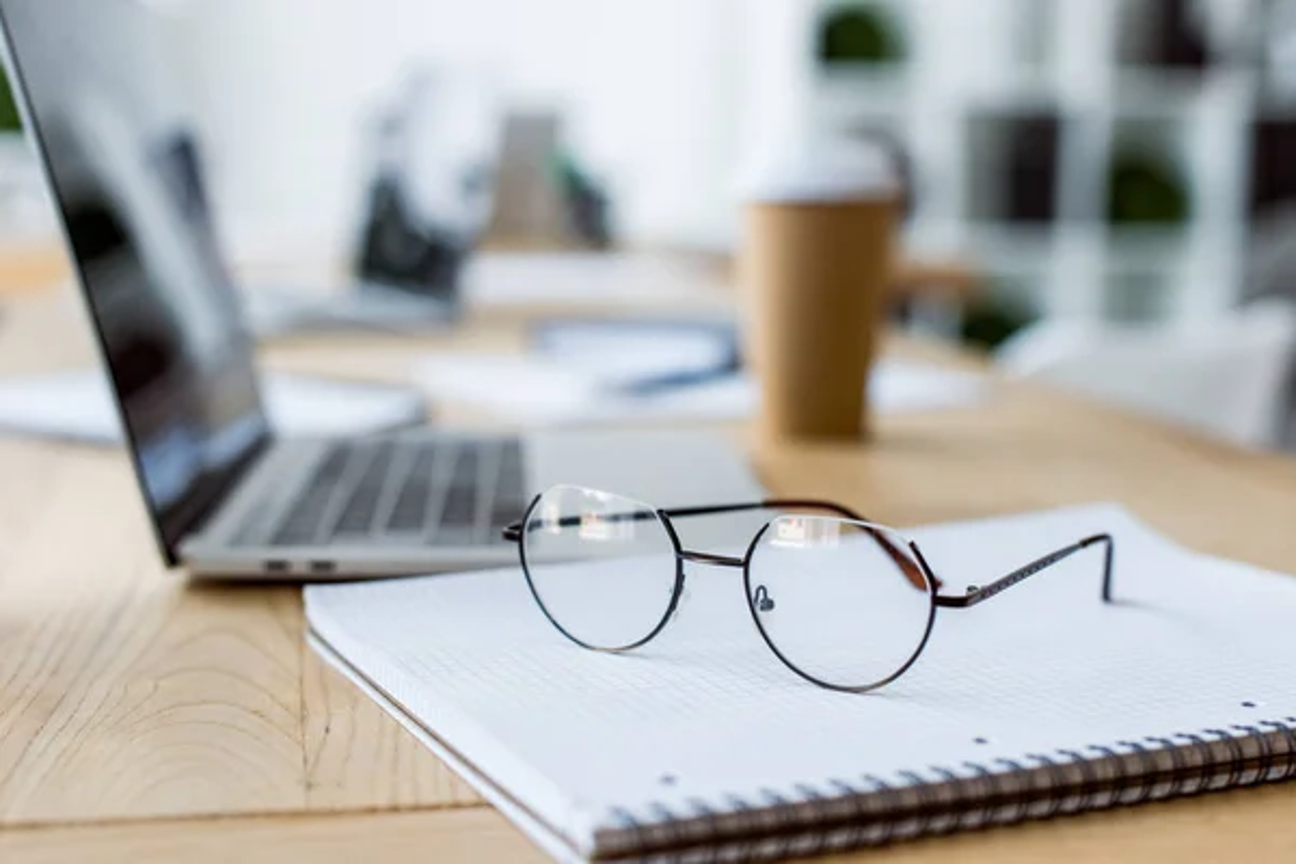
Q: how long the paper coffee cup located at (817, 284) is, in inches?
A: 5
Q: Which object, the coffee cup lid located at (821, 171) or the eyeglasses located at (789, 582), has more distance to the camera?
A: coffee cup lid
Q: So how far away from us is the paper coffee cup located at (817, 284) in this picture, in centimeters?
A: 111
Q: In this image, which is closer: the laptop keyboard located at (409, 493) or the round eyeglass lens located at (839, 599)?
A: round eyeglass lens
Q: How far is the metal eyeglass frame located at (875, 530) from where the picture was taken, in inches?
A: 31
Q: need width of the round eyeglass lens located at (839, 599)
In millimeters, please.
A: 52
